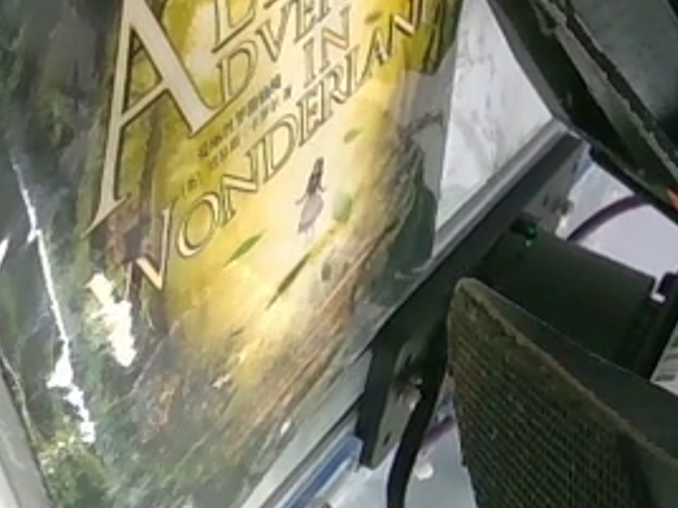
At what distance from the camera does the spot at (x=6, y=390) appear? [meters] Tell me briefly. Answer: Relative to the camera, the spot at (x=6, y=390) sits at a depth of 0.145 m.
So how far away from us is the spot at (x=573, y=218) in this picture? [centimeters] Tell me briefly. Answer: The spot at (x=573, y=218) lies at roughly 54.9 cm from the camera.
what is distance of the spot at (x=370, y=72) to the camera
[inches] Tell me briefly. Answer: The spot at (x=370, y=72) appears at a camera distance of 8.0 in.
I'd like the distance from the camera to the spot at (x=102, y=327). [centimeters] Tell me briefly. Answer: From the viewpoint of this photo, the spot at (x=102, y=327) is 15.6 cm away.
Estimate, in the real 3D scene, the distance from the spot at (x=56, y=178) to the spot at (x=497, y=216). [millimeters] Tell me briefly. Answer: The estimated distance from the spot at (x=497, y=216) to the spot at (x=56, y=178) is 302 mm.
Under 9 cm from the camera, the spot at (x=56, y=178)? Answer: nope
